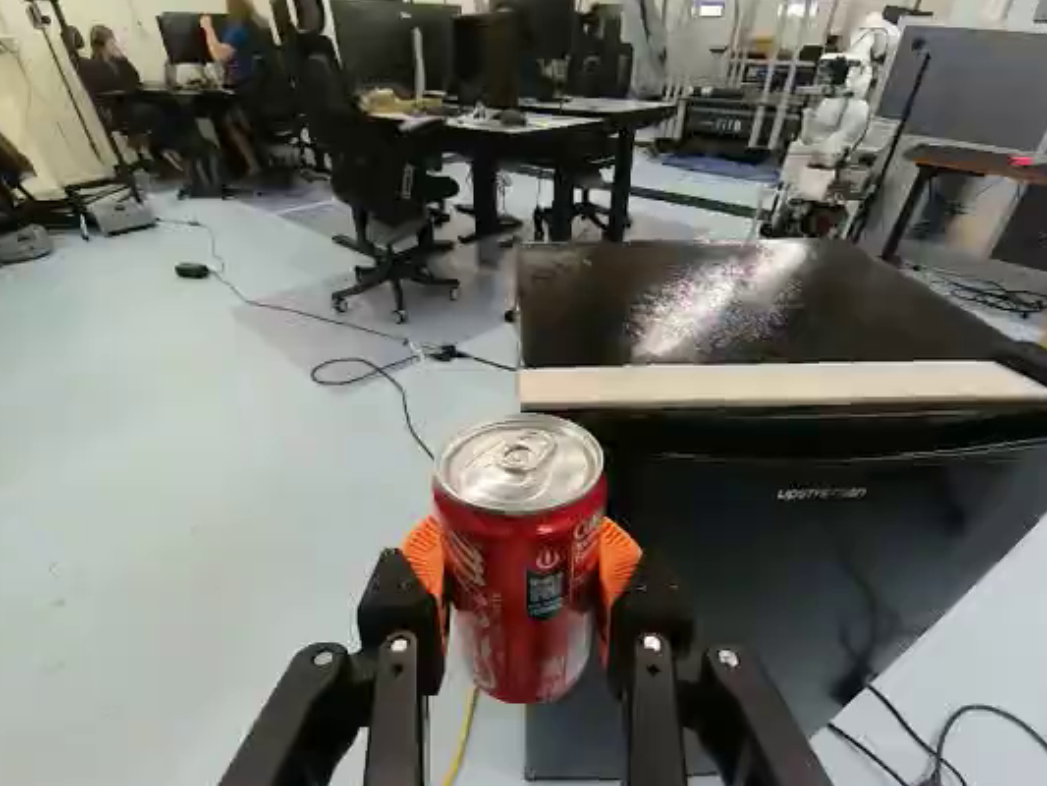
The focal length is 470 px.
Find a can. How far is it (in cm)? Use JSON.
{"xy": [519, 480], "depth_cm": 14.9}
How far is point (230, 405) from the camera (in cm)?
171.5
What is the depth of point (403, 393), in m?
1.780
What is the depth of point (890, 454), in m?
0.364
